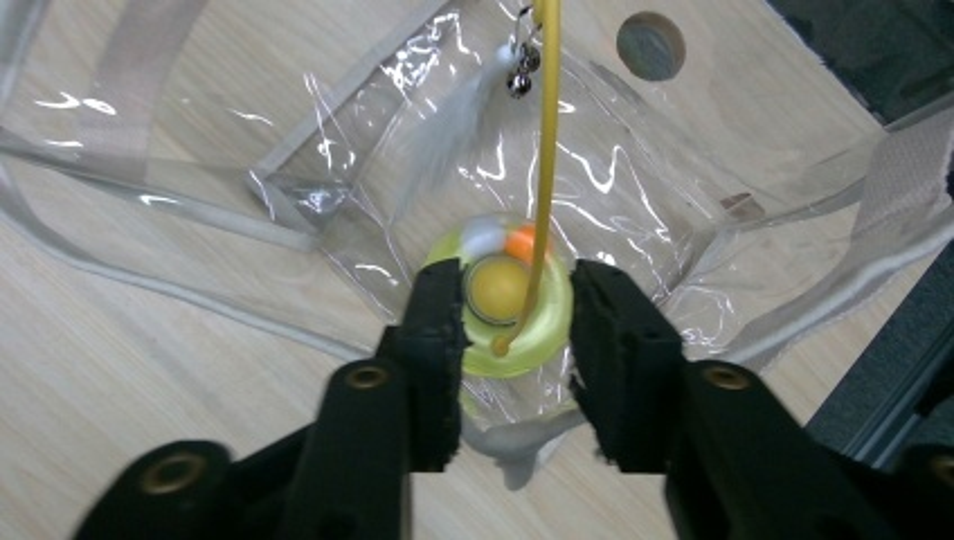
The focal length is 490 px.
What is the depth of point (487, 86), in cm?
31.1
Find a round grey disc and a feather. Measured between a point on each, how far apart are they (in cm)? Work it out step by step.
Round grey disc: at (651, 46), depth ≈ 33.1 cm
Feather: at (451, 136), depth ≈ 30.8 cm
Offset across the image ≈ 15.1 cm
Depth offset = 33.1 − 30.8 = 2.3 cm
Distance = √(offset across the image² + depth offset²) = √(15.1² + 2.3²) = 15.3 cm
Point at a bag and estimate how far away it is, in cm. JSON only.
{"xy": [340, 190], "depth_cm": 29.8}
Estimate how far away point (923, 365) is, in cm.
102.1
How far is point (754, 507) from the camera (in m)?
0.048
